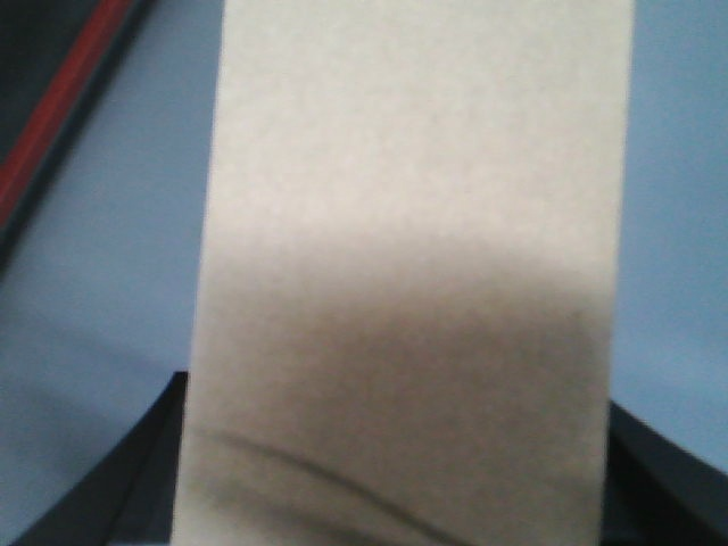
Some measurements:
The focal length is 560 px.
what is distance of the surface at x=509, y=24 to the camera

~8.0 cm

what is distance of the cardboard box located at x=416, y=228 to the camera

~7.9 cm

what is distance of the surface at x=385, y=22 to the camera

~8.2 cm

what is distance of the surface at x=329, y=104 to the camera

~8.2 cm

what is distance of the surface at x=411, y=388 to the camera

~7.8 cm

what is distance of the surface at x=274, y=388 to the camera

~8.0 cm

